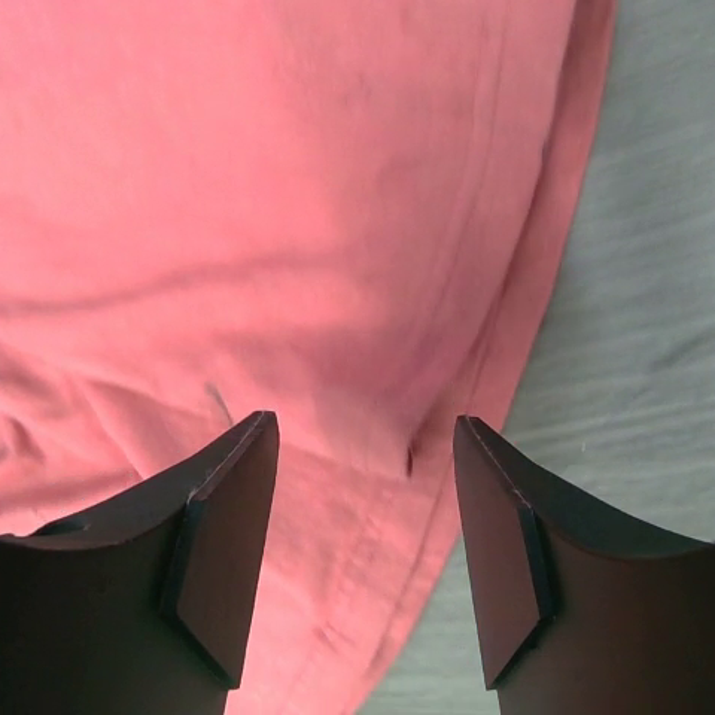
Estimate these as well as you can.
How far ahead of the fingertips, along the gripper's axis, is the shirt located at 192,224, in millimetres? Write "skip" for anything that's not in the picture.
84
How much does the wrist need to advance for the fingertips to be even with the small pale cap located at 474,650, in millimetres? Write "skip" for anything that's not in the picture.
skip
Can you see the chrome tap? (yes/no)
No
